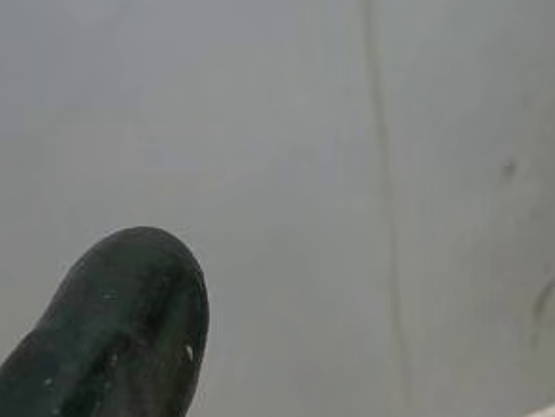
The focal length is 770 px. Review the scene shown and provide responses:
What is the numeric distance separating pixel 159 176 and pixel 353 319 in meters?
0.261

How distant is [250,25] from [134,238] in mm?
477

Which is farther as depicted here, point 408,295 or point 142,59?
point 408,295

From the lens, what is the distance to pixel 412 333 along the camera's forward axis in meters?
0.776

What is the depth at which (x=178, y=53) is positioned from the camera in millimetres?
549

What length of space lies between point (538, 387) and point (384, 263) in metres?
0.320

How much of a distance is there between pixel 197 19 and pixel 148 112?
73mm

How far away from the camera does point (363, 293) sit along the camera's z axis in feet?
2.417

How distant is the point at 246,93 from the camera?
581 millimetres

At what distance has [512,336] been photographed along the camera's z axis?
828 mm

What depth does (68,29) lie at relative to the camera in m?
0.516

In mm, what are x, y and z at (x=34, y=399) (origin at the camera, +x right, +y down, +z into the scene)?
(-20, 16, 67)

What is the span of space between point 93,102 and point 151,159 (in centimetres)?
6.0

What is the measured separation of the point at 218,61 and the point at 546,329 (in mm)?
510

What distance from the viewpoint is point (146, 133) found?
569mm

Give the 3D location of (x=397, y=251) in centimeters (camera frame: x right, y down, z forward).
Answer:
(11.4, 4.2, 72.6)

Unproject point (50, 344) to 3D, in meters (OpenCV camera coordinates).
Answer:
(-0.021, 0.013, 0.075)

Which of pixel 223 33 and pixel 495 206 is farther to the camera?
pixel 495 206

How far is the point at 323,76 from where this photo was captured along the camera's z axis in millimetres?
596

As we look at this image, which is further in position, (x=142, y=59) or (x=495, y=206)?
(x=495, y=206)

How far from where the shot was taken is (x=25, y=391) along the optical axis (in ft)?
0.225
